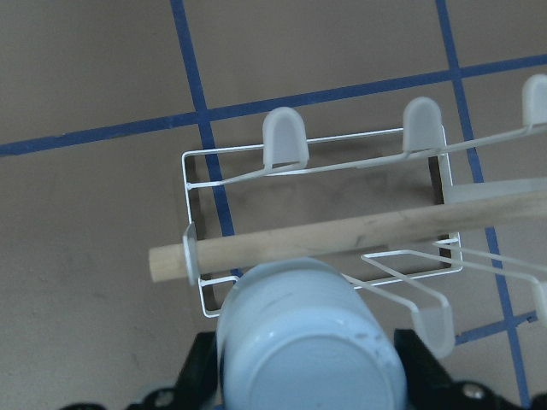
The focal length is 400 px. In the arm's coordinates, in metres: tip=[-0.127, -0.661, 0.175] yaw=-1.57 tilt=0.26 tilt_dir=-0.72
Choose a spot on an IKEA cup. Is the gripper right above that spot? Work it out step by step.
IKEA cup: pixel (308, 342)
Where the gripper would land: (304, 348)
Error right in the picture ~ -0.006 m
Error up in the picture ~ 0.011 m
Picture right, in the arm's axes = (cos(yaw), sin(yaw)) = (cos(-1.57), sin(-1.57)) = (0.001, -1.000)
Picture up, in the arm's axes = (-sin(yaw), cos(yaw)) = (1.000, 0.001)
Move = error right * picture right + error up * picture up = -0.006 * (0.001, -1.000) + 0.011 * (1.000, 0.001) = (0.011, 0.006) m
Target = tip + move = (-0.127, -0.661) + (0.011, 0.006) = (-0.116, -0.655) m
Distance to move = sqrt(0.011**2 + 0.006**2) = 0.013 m
Lined up (within 0.02 m)? 0.013 < 0.02, so yes
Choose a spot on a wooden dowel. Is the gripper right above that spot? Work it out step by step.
Wooden dowel: pixel (342, 235)
Where the gripper would land: (304, 348)
Error right in the picture ~ 0.017 m
Error up in the picture ~ 0.045 m
Picture right, in the arm's axes = (cos(yaw), sin(yaw)) = (cos(-1.57), sin(-1.57)) = (0.001, -1.000)
Picture up, in the arm's axes = (-sin(yaw), cos(yaw)) = (1.000, 0.001)
Move = error right * picture right + error up * picture up = 0.017 * (0.001, -1.000) + 0.045 * (1.000, 0.001) = (0.045, -0.017) m
Target = tip + move = (-0.127, -0.661) + (0.045, -0.017) = (-0.082, -0.678) m
Distance to move = sqrt(0.045**2 + (-0.017)**2) = 0.048 m
Lined up (within 0.02 m)? 0.048 >= 0.02, so no
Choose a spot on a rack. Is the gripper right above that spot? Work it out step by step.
Rack: pixel (299, 141)
Where the gripper would land: (304, 348)
Error right in the picture ~ 0.003 m
Error up in the picture ~ 0.088 m
Picture right, in the arm's axes = (cos(yaw), sin(yaw)) = (cos(-1.57), sin(-1.57)) = (0.001, -1.000)
Picture up, in the arm's axes = (-sin(yaw), cos(yaw)) = (1.000, 0.001)
Move = error right * picture right + error up * picture up = 0.003 * (0.001, -1.000) + 0.088 * (1.000, 0.001) = (0.088, -0.003) m
Target = tip + move = (-0.127, -0.661) + (0.088, -0.003) = (-0.039, -0.664) m
Distance to move = sqrt(0.088**2 + (-0.003)**2) = 0.088 m
Lined up (within 0.02 m)? 0.088 >= 0.02, so no
